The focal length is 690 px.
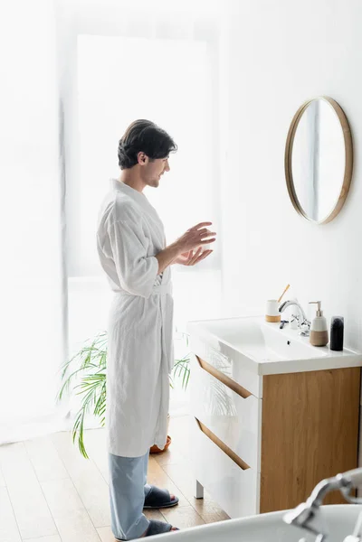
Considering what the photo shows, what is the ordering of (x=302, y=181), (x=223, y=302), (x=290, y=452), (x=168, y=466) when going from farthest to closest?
(x=223, y=302) > (x=168, y=466) > (x=302, y=181) > (x=290, y=452)

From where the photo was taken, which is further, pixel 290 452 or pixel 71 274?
pixel 71 274

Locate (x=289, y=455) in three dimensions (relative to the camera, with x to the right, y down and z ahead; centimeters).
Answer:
(36, 62, 232)

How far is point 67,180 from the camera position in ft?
12.2

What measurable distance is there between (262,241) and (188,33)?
1318 millimetres

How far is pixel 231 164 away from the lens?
12.0ft

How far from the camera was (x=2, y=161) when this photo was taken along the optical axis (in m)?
3.58

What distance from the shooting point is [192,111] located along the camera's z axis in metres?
3.85

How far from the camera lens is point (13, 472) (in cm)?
327

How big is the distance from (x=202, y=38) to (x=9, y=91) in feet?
3.59

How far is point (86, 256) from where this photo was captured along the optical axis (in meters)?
3.81

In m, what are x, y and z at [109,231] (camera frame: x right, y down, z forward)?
(-0.26, -0.14, 2.45)

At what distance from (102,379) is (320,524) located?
7.54 ft

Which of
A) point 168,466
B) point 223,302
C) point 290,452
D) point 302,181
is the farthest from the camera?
point 223,302

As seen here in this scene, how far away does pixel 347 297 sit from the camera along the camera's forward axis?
2.52 metres

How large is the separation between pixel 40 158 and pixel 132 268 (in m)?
1.49

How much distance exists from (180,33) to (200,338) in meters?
1.87

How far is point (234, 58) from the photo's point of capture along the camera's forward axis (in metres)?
3.53

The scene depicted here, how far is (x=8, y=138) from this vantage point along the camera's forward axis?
3.59 m

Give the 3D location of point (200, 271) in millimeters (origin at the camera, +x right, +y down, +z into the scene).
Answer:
(113, 3, 4000)

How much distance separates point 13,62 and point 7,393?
1.74m

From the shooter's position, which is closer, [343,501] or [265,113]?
[343,501]
